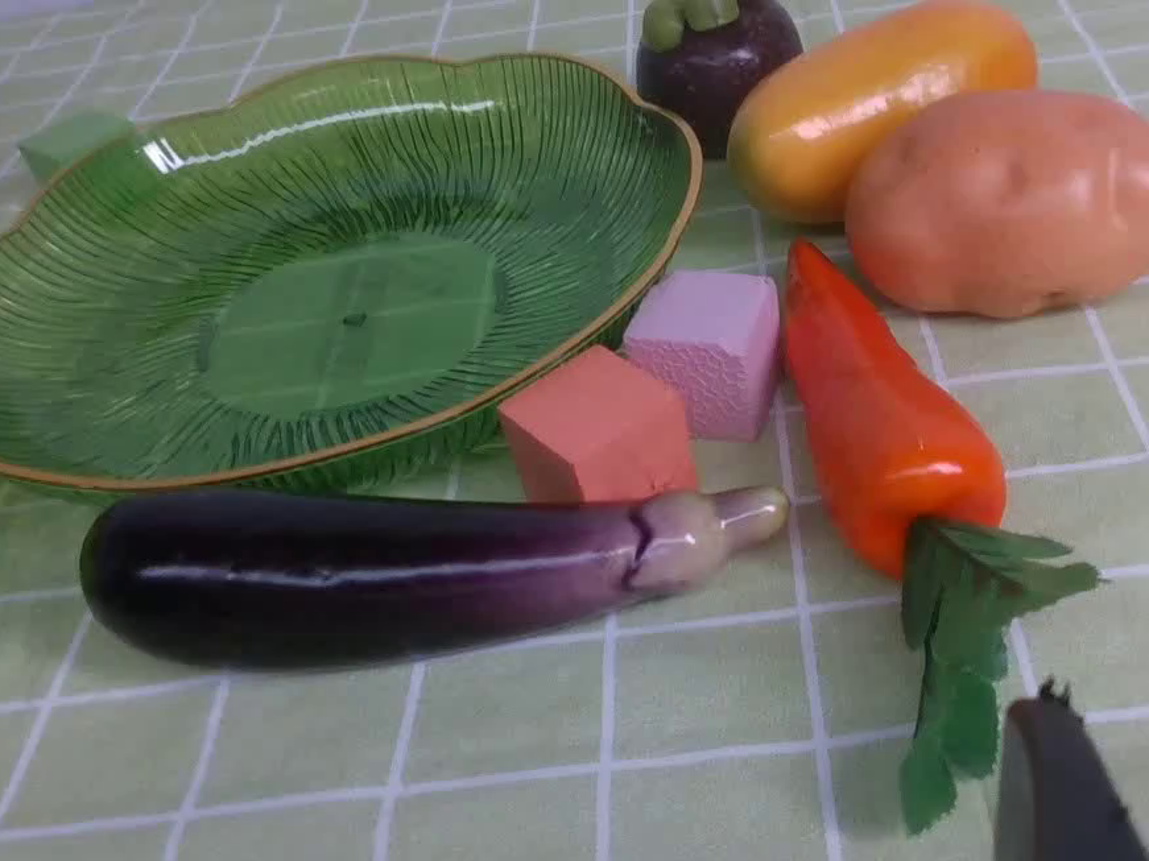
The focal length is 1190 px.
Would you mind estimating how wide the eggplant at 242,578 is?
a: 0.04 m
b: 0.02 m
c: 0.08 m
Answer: a
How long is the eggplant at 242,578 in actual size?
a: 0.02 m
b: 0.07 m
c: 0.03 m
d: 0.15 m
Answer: d
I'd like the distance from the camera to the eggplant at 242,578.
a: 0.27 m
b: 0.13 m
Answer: a
